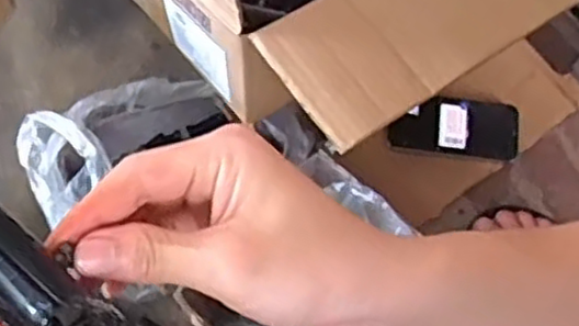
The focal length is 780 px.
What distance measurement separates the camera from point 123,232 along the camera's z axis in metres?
0.302

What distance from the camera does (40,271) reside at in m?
0.285

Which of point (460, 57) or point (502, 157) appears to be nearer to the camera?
point (460, 57)

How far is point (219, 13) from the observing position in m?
0.690

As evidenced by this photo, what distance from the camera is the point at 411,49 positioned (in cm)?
68.3

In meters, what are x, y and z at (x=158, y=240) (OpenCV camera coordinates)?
(-0.052, 0.031, 0.304)

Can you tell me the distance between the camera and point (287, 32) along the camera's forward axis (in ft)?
2.236

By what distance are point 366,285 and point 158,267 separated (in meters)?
0.083

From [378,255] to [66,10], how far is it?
2.487ft

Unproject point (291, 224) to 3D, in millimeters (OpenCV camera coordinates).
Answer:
(1, 24, 303)

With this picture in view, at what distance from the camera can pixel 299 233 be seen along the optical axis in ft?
0.993

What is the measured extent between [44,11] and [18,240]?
743 millimetres

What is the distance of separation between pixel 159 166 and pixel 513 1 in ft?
1.693

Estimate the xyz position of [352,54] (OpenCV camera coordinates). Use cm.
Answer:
(5.4, -9.4, 67.9)

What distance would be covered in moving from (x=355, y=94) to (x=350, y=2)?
9.8cm

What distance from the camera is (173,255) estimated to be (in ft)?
0.986

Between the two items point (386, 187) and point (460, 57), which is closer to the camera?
point (460, 57)

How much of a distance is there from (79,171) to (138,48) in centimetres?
26.0

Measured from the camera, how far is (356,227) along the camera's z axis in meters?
0.319

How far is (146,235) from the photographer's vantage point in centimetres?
30.3
